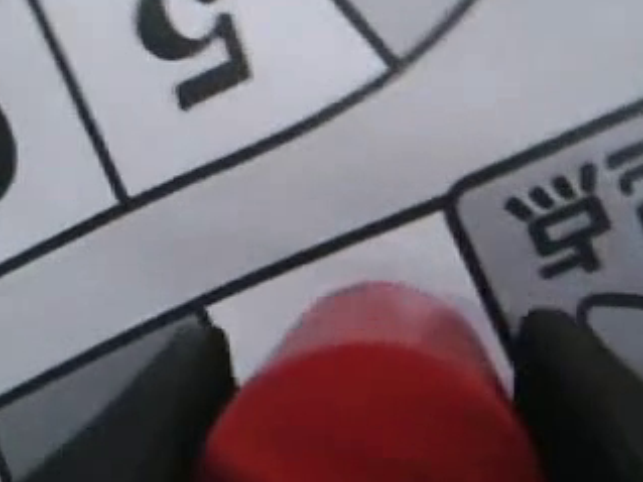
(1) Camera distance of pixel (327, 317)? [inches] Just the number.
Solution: 4.6
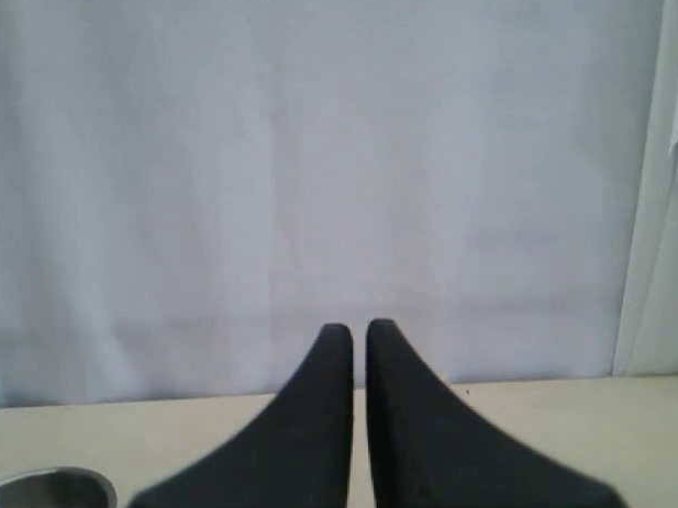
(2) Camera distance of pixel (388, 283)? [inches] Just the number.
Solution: 28.9
